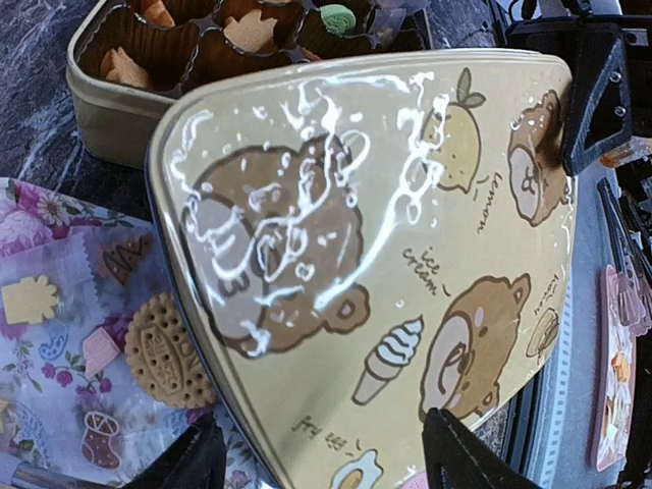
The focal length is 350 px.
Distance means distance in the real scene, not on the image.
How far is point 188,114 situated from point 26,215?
0.354ft

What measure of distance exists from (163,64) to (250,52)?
0.042m

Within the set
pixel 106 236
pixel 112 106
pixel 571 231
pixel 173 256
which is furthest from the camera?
pixel 571 231

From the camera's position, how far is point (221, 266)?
0.084 metres

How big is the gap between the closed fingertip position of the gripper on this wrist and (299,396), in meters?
0.015

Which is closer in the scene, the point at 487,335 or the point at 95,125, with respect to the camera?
the point at 95,125

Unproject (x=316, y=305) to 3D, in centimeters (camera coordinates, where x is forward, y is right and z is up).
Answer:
(10.0, 0.0, -1.7)

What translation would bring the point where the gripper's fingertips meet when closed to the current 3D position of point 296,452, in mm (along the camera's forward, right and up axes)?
(15, -10, -18)

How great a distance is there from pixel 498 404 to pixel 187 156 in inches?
7.57

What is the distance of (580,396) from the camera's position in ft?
1.016

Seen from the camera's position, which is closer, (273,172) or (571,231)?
(273,172)

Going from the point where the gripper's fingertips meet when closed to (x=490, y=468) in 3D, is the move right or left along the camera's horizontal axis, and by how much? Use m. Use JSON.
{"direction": "right", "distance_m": 0.034}

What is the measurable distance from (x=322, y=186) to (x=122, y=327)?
10.3 cm

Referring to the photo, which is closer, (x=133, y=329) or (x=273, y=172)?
(x=273, y=172)

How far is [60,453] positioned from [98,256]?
8.8cm

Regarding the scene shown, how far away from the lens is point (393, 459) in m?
0.136

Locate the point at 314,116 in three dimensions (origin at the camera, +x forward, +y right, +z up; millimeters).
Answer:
(87, -1, 33)

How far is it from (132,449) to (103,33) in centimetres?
17.4

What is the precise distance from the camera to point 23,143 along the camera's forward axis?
0.123m

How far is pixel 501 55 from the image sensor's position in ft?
0.342

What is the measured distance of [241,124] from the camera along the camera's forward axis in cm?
8.0

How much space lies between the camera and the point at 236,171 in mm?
82

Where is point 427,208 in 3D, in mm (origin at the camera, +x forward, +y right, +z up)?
(110, 36, 12)

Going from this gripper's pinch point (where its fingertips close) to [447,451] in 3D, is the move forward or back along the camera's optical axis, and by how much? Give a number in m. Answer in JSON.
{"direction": "back", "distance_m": 0.020}

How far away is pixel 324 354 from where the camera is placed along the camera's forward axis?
0.105 meters

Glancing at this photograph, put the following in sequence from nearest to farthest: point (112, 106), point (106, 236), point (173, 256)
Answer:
1. point (173, 256)
2. point (112, 106)
3. point (106, 236)

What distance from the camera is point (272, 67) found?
0.474ft
